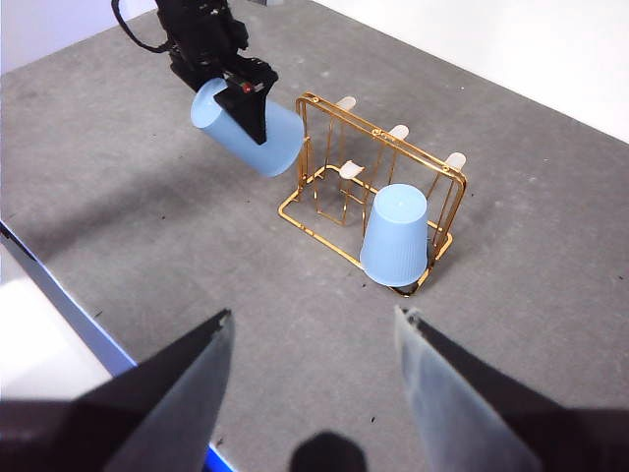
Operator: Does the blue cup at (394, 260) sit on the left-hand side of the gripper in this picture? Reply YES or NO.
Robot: NO.
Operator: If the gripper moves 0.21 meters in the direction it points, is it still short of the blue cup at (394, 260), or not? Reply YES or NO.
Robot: YES.
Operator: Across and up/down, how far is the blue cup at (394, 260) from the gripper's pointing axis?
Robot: Right: 0.081 meters, then down: 0.131 meters.
